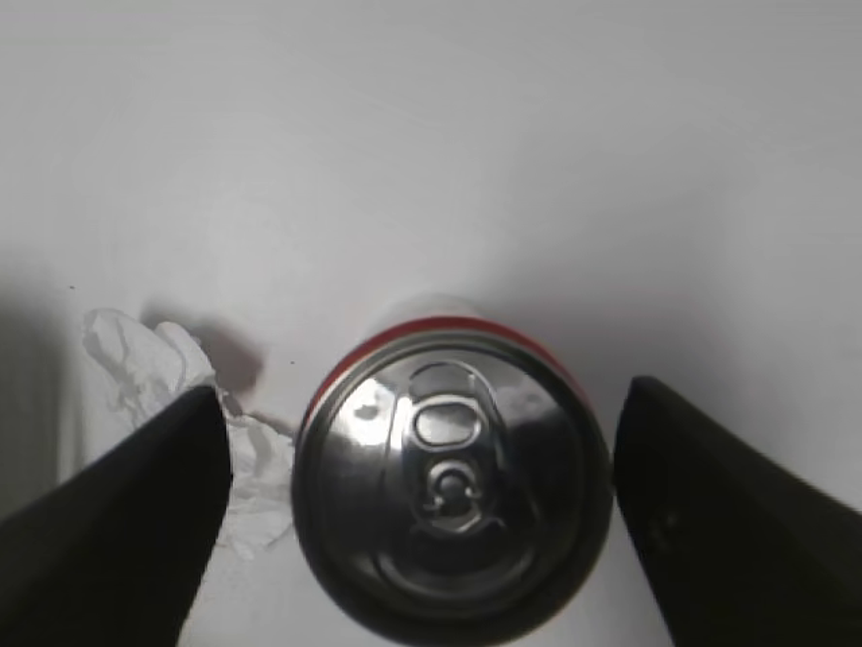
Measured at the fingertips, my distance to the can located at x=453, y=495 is 1.5 cm.
